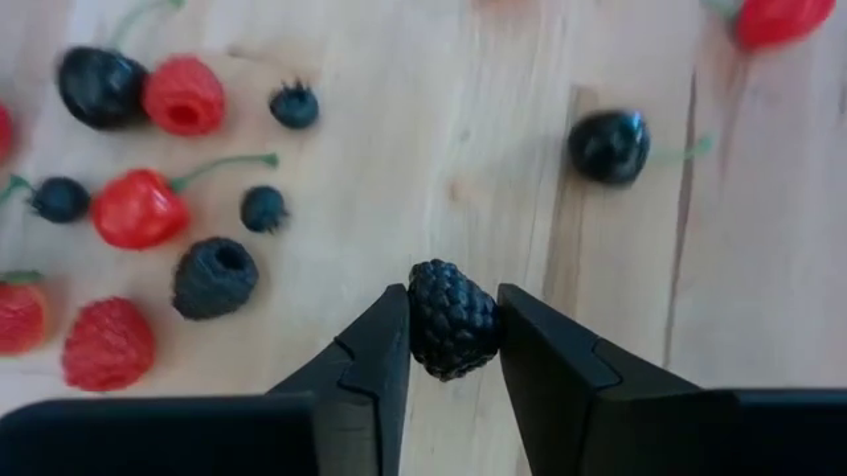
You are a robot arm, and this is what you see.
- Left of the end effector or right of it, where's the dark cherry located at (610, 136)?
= right
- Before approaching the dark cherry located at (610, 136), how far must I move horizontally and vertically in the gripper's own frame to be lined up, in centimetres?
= right by 4.7, up by 3.8
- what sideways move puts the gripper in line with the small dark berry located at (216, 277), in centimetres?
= left by 6.8
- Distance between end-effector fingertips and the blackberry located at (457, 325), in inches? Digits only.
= 0.5
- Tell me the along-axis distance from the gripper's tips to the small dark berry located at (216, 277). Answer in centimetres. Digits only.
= 1.3
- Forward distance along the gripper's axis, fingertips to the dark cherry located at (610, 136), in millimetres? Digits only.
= 38
